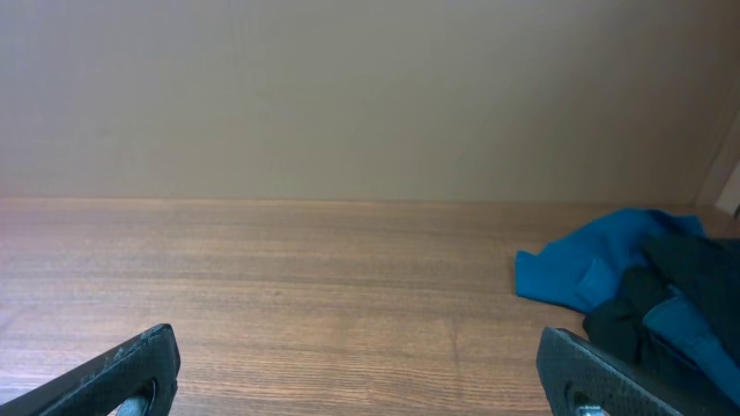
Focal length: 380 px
From the fingertips, the distance to the royal-blue garment seen at (569, 276) comes to 40 centimeters.
